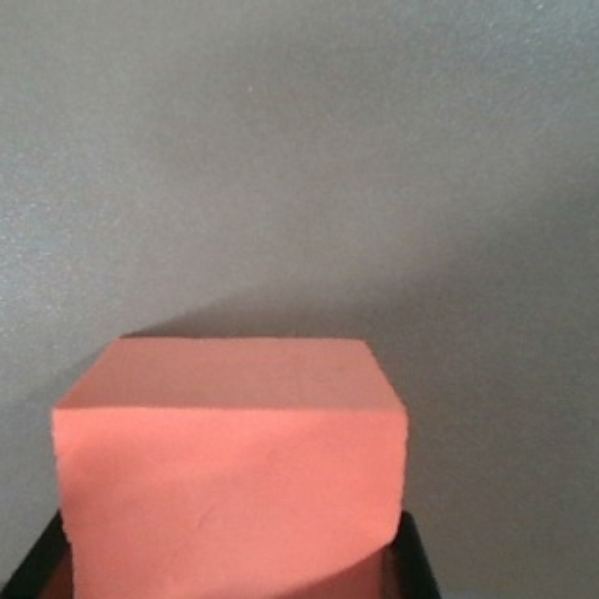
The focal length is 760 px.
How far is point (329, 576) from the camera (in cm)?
14.0
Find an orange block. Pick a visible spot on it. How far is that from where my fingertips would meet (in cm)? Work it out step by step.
Where the fingertips would meet: pixel (234, 569), depth ~ 16.4 cm
Orange block: pixel (230, 468), depth ~ 13.6 cm
Ahead = object depth - fingertip depth = 13.6 - 16.4 = -2.8 cm
Right of the fingertips ~ 0.1 cm
Down from the fingertips ~ -2.9 cm
Total distance = sqrt(ahead**2 + right**2 + down**2) = sqrt((-2.8)**2 + 0.1**2 + (-2.9)**2) = 4.0 cm
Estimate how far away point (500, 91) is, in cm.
18.4
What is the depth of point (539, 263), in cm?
19.1
